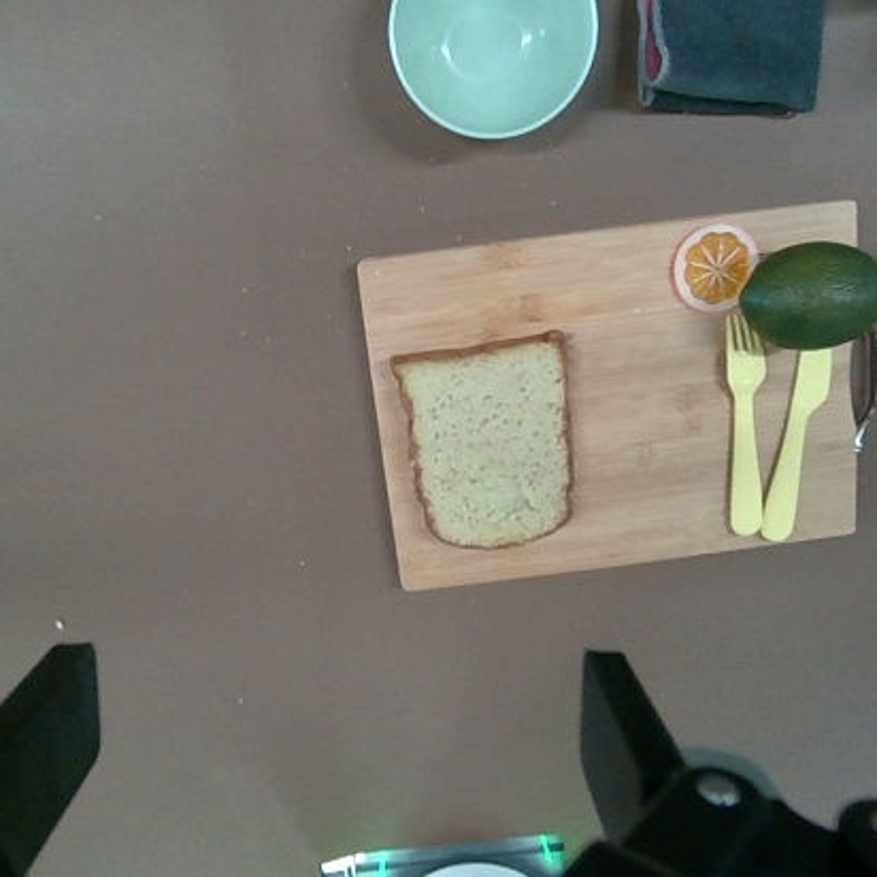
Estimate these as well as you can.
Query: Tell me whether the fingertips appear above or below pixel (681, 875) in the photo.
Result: above
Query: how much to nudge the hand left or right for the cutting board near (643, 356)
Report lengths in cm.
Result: right: 17.8cm
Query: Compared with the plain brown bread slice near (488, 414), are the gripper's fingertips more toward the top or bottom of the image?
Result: bottom
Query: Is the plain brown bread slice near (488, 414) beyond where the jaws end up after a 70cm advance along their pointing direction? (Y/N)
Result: N
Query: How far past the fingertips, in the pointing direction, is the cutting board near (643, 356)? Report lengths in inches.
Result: around 15.5in
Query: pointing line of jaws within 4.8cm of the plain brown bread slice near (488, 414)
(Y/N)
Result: N
